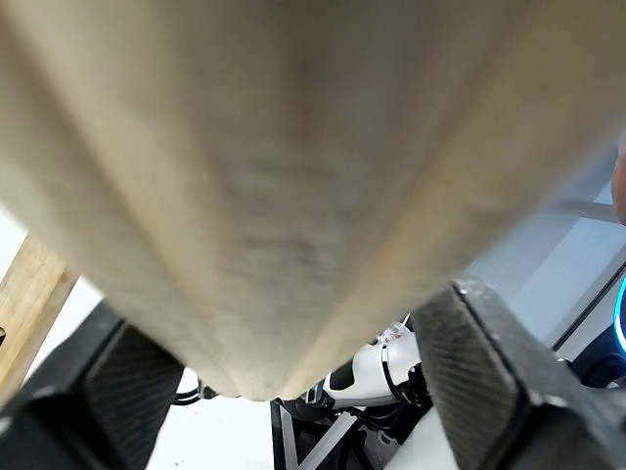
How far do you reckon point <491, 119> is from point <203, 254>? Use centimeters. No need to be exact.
5
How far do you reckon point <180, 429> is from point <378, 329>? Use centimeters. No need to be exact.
43
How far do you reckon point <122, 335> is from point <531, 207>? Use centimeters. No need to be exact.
7
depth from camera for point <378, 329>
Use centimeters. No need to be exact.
6
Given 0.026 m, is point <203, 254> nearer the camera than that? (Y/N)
N
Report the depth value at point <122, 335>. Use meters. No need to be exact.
0.05
